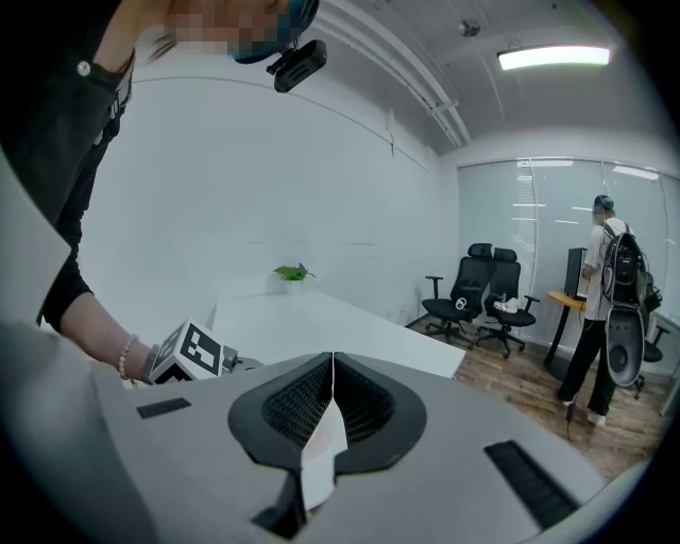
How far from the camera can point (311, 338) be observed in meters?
0.498

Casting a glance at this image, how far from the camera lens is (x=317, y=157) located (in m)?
0.962

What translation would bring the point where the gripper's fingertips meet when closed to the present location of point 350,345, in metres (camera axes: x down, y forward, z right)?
(0.179, 0.358, 0.038)

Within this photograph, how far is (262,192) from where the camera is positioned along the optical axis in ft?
2.677

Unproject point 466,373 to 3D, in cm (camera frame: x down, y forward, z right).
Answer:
(95.5, 110.2, 117.3)

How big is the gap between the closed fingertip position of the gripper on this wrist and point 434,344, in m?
0.498

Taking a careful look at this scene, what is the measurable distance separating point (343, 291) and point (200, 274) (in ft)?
3.175

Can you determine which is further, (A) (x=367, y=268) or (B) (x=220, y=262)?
(A) (x=367, y=268)

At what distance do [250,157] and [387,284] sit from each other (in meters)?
1.521

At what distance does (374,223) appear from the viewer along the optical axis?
1364 mm

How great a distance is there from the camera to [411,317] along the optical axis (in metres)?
2.037

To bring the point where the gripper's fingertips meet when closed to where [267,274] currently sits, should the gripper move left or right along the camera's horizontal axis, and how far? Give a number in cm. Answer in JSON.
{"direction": "left", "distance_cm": 42.5}

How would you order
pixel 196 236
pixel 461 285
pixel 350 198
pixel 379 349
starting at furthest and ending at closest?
1. pixel 461 285
2. pixel 350 198
3. pixel 196 236
4. pixel 379 349

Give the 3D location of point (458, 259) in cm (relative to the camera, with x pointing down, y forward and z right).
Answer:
(-16.3, 215.5, 182.9)

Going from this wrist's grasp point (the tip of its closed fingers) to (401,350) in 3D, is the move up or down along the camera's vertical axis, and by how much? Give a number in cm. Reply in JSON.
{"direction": "down", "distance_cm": 18.6}

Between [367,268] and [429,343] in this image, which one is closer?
[429,343]

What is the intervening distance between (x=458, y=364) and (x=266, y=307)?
0.781 m

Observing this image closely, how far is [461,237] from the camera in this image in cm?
208.0

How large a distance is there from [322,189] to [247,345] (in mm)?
1003

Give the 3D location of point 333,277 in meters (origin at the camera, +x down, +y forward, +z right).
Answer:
(0.056, 1.186, -0.052)

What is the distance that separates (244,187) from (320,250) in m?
0.605

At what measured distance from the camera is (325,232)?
1.095 meters

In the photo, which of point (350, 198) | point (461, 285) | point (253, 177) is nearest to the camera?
point (253, 177)

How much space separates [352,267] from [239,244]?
0.819m

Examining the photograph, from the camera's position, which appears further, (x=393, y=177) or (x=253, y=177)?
(x=393, y=177)

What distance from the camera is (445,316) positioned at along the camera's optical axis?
1.437 meters

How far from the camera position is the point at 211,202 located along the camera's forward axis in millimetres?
667
